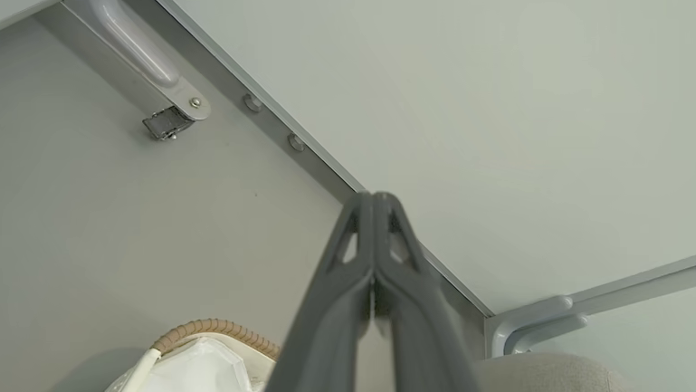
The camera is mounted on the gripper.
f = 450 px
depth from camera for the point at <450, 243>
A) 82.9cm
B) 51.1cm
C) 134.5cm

A) 82.9cm

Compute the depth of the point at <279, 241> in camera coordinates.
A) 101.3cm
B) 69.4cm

B) 69.4cm

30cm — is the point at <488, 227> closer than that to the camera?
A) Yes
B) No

B) No

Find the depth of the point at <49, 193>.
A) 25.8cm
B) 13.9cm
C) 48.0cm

C) 48.0cm

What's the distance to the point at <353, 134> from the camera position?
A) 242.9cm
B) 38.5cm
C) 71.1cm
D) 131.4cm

C) 71.1cm

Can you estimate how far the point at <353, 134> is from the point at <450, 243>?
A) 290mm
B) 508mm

A) 290mm

